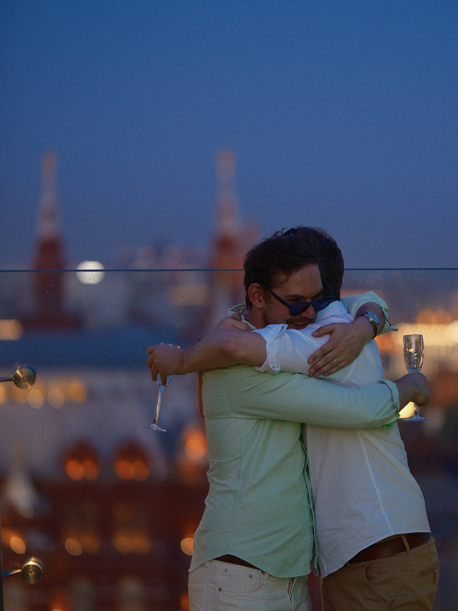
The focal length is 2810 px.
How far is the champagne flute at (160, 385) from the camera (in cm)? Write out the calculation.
Edges: (178, 346), (152, 430)
Actual span ≈ 21.4 cm
Apparent span = √((178 − 152)² + (430 − 346)²) = 88 px
Distance from the camera = focal length × actual span ÷ apparent span = 2810 × 21.4 ÷ 88 = 683.3 cm
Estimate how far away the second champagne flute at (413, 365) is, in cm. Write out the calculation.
Edges: (413, 334), (416, 421)
Actual span ≈ 21.3 cm
Apparent span = √((416 − 413)² + (421 − 334)²) = 87 px
Distance from the camera = focal length × actual span ÷ apparent span = 2810 × 21.3 ÷ 87 = 688.0 cm
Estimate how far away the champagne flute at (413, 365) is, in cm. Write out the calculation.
Edges: (412, 334), (416, 421)
Actual span ≈ 21.2 cm
Apparent span = √((416 − 412)² + (421 − 334)²) = 87 px
Distance from the camera = focal length × actual span ÷ apparent span = 2810 × 21.2 ÷ 87 = 684.7 cm
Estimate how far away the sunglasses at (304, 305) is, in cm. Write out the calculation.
Edges: (270, 292), (335, 298)
Actual span ≈ 16.2 cm
Apparent span = √((335 − 270)² + (298 − 292)²) = 65 px
Distance from the camera = focal length × actual span ÷ apparent span = 2810 × 16.2 ÷ 65 = 700.3 cm
